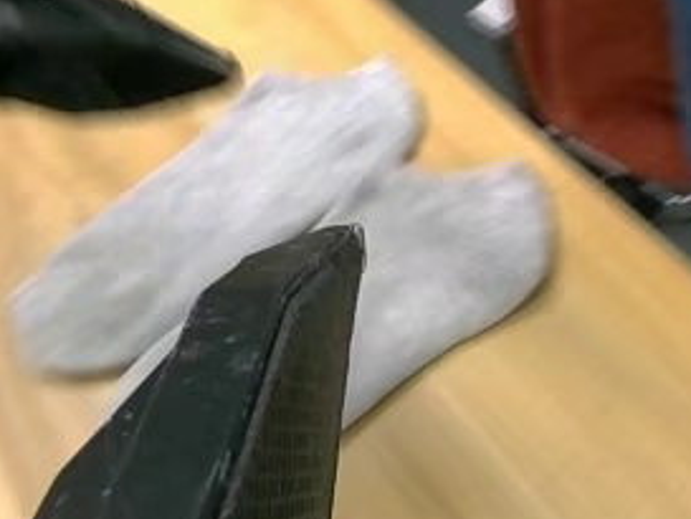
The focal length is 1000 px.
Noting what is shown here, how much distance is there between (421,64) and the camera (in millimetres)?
454

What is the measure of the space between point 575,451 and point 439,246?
3.88 inches

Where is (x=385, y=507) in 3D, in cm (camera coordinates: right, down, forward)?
(1.6, 8.6, 35.8)

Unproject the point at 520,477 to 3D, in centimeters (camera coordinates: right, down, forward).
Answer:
(6.1, 7.5, 34.7)

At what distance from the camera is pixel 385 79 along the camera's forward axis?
0.439 meters

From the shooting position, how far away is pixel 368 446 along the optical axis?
0.374 meters

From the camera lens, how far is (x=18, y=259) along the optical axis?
1.559 feet

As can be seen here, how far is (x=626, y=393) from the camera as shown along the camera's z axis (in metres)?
0.350

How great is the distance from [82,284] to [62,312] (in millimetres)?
13

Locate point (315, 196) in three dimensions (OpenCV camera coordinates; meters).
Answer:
(-0.011, -0.026, 0.416)

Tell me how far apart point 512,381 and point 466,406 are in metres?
0.019

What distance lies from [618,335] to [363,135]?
0.140 meters

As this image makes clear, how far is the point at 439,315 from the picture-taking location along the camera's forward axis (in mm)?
384

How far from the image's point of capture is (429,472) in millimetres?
360

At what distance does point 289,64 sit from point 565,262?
0.177 m

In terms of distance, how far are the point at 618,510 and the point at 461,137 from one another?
0.565ft

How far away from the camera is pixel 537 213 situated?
0.389m

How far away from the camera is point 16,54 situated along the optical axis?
17.0 centimetres
